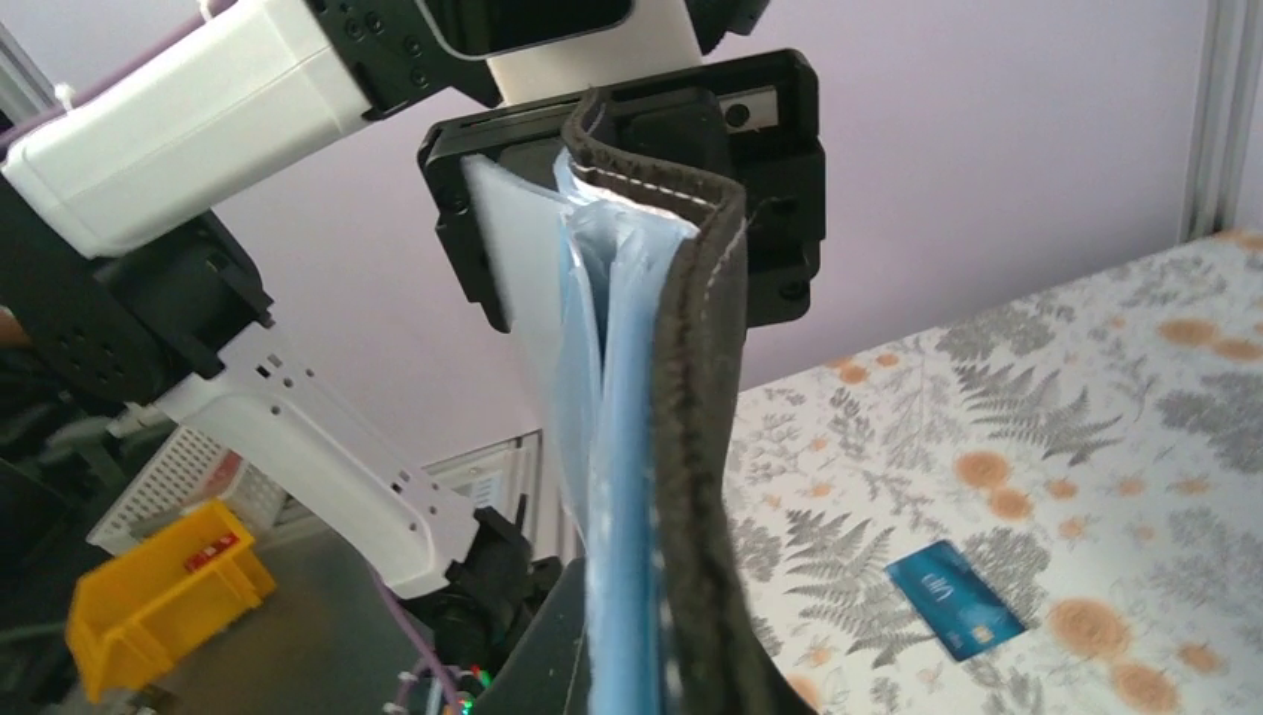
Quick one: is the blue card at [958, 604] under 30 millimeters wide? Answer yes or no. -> No.
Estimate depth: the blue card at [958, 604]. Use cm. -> 44.3 centimeters.
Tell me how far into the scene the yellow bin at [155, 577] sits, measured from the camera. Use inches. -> 27.6 inches.
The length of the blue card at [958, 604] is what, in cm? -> 8.1 centimeters.
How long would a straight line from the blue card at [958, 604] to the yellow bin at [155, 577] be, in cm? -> 80.4 centimeters.
